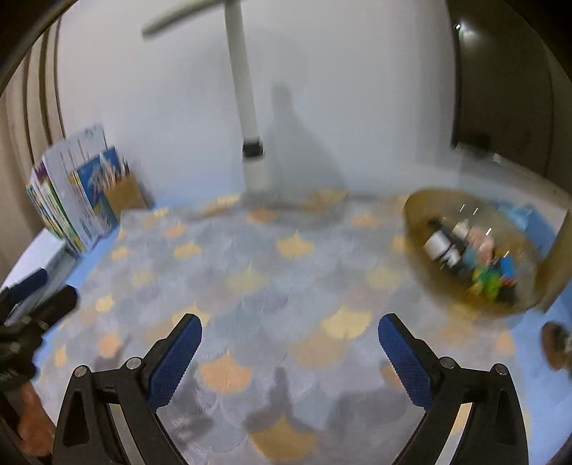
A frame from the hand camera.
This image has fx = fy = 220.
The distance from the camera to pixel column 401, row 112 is 32 cm.
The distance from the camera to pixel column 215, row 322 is 25 cm.
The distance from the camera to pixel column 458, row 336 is 19 cm.
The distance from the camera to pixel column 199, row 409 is 16 cm.
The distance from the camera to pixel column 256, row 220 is 37 cm.
